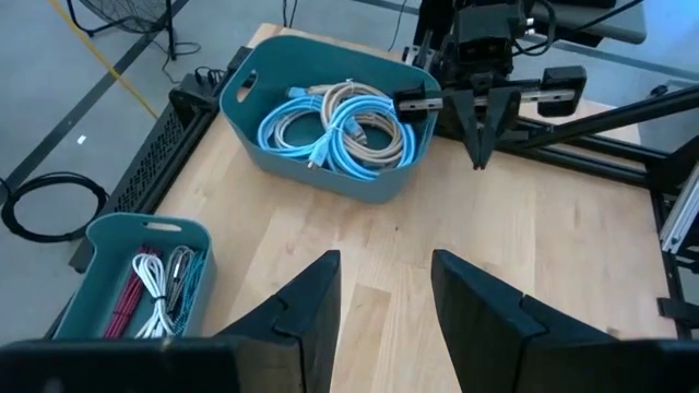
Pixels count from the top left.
how much further is pixel (122, 55) than the large bin at (253, 93) from the cam
Measure in inches. Answer: roughly 51.1 in
The small bin at (120, 236): more than 8 in from the lens or not? (yes/no) Answer: yes
State how much farther from the camera pixel (61, 257) is than pixel (311, 164). Measure in inches. Answer: roughly 32.0 in
I wonder if pixel (83, 228) is further away from the camera than pixel (395, 296). (yes/no) Answer: yes
What's the camera depth reading for pixel (329, 193)? Measure in inches. Answer: roughly 20.9 in
Range to pixel (43, 26)? Measure in inches. Answer: roughly 75.2 in
Please give distance of the small bin at (120, 236) from pixel (329, 193). Measure in inches. Answer: roughly 10.7 in
